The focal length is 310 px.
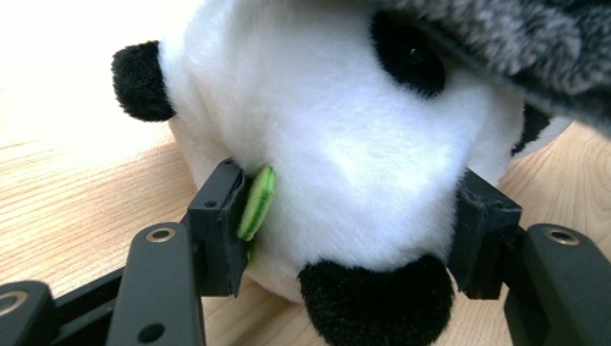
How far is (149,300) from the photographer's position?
0.170 ft

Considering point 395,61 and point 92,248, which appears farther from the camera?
point 92,248

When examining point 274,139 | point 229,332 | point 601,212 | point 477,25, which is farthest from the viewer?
point 601,212

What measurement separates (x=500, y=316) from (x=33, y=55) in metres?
0.268

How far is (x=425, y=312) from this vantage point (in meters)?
0.075

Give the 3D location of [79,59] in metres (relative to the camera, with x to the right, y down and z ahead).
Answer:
(-0.126, -0.064, 0.174)

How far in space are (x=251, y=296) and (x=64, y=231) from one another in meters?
0.073

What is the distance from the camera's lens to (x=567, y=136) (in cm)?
27.6

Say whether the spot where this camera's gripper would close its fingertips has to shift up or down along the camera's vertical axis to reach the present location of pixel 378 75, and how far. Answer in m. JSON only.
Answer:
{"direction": "up", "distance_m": 0.031}

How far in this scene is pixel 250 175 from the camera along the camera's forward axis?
87 mm

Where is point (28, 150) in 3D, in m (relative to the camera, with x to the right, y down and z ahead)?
(-0.117, -0.010, 0.131)

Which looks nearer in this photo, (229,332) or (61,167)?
(229,332)

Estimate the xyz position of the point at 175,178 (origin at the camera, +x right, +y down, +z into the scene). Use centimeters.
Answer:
(-5.9, 0.2, 14.2)

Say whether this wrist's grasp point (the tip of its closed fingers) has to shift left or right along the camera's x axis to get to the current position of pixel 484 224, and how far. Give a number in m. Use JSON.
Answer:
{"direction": "right", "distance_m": 0.031}

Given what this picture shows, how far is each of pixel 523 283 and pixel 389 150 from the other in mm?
40

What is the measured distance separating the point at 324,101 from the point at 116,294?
0.065 m

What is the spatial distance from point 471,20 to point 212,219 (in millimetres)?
71

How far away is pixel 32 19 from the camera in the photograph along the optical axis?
0.605 ft

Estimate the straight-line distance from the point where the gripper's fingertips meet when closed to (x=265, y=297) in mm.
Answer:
47

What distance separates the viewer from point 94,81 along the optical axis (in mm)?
166

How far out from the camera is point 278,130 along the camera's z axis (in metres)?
0.085

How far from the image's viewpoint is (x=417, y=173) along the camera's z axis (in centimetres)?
8.0

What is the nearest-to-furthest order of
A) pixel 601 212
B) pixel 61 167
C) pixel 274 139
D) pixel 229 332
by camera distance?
pixel 274 139, pixel 229 332, pixel 61 167, pixel 601 212

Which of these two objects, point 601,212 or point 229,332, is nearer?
point 229,332

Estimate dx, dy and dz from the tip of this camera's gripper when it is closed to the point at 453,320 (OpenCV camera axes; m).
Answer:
(0.054, 0.056, 0.020)

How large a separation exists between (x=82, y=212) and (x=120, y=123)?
5.1 cm

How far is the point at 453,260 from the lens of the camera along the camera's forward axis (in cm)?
8.1
